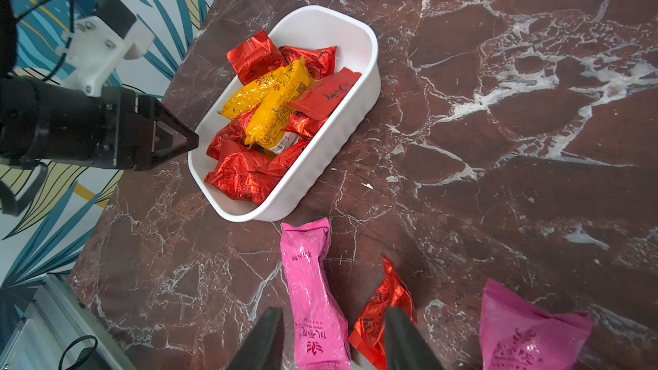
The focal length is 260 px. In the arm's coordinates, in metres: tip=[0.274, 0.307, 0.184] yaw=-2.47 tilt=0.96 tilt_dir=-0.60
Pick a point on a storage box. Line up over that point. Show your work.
Storage box: at (341, 133)
Spot straight below the gripper: (406, 310)
Error right in the picture ≈ -0.048 m
Error up in the picture ≈ 0.166 m
Picture right, in the arm's axes = (cos(yaw), sin(yaw)) = (cos(-2.47), sin(-2.47)) = (-0.783, -0.622)
Picture up, in the arm's axes = (-sin(yaw), cos(yaw)) = (0.622, -0.783)
Move = error right × picture right + error up × picture up = -0.048 × (-0.783, -0.622) + 0.166 × (0.622, -0.783) = (0.141, -0.100) m
Goal = tip + move = (0.274, 0.307) + (0.141, -0.100) = (0.415, 0.207) m
Length of the move = √(0.141² + (-0.100)²) = 0.173 m
Already lined up (within 0.02 m)? 0.173 ≥ 0.02, so no
